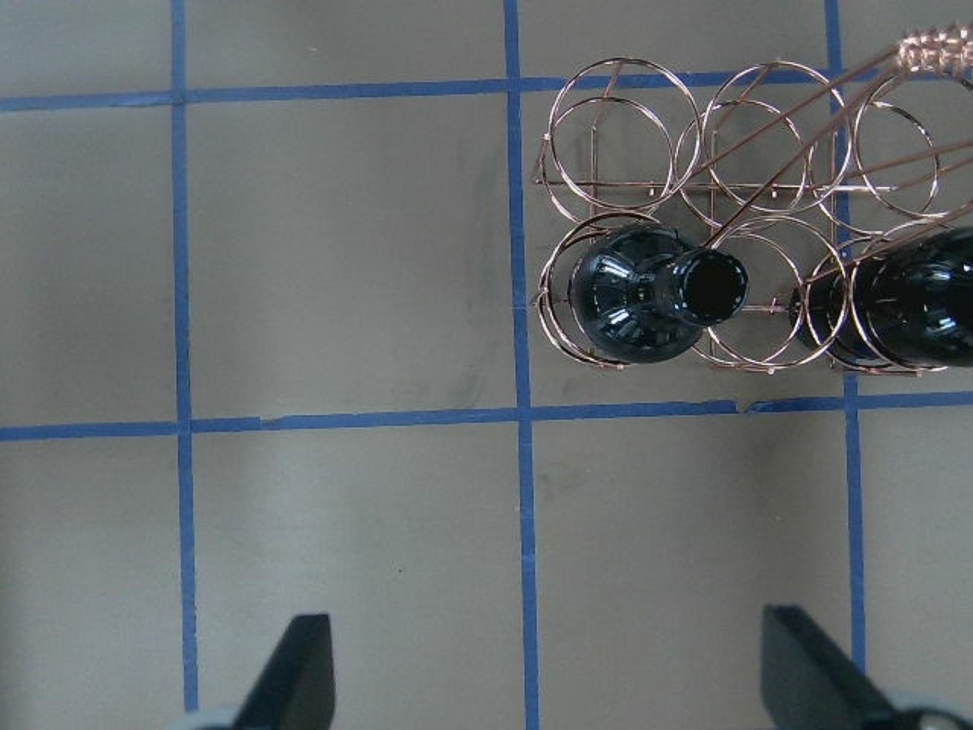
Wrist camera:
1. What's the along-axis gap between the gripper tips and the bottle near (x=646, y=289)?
160 millimetres
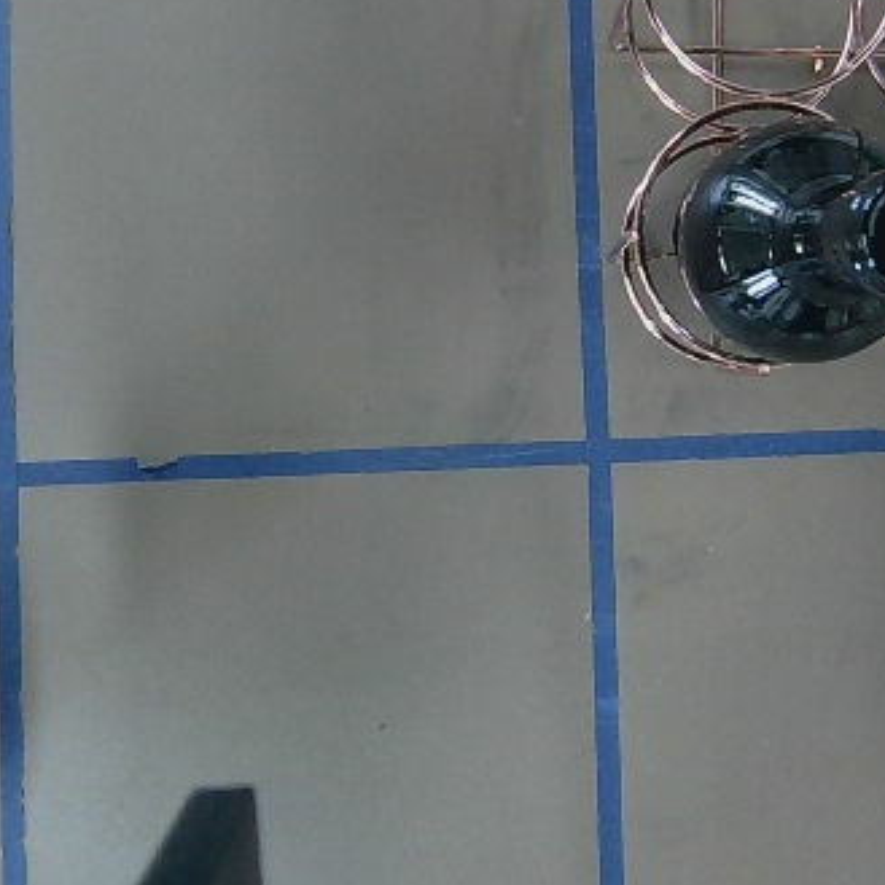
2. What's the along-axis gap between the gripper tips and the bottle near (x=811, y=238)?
169 millimetres
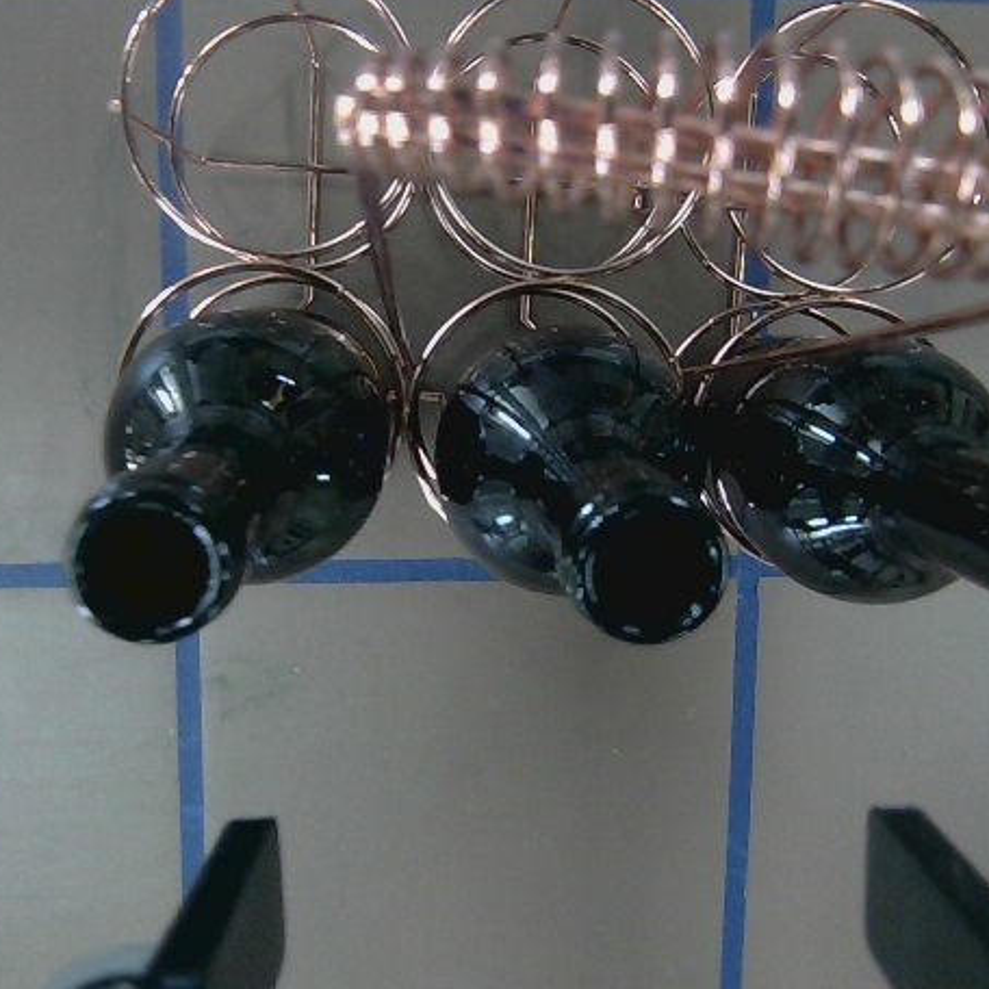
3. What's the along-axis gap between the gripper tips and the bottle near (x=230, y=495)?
19 millimetres
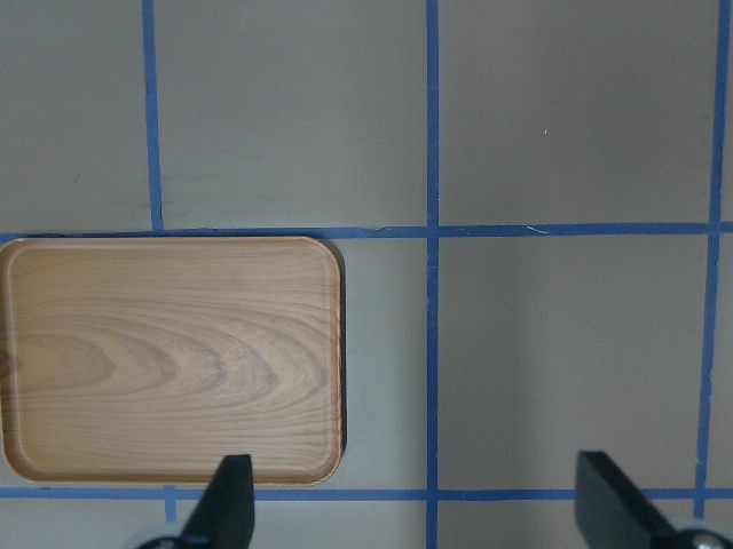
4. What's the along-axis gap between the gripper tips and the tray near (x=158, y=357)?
316 millimetres
